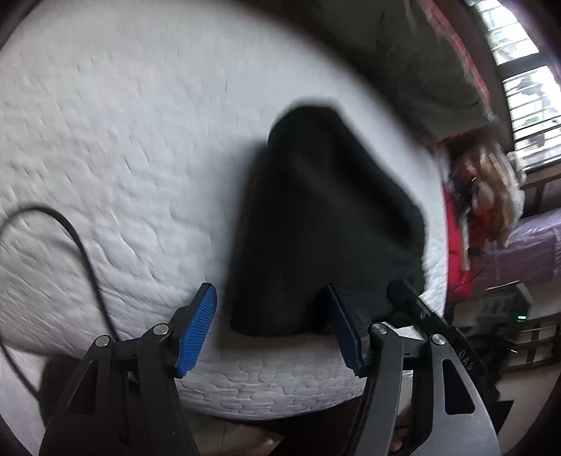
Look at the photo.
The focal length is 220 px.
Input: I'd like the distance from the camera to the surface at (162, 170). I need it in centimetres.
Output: Depth: 12.1 cm.
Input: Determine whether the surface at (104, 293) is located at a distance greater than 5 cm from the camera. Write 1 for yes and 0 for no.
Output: 1
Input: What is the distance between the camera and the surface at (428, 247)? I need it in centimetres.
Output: Looks like 34.2 cm.
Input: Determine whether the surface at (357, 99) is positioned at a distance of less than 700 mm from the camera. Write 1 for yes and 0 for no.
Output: 1
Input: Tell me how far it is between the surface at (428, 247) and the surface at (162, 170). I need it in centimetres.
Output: Roughly 44.1 cm in a straight line.
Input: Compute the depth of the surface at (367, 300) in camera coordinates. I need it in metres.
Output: Approximately 0.142 m.
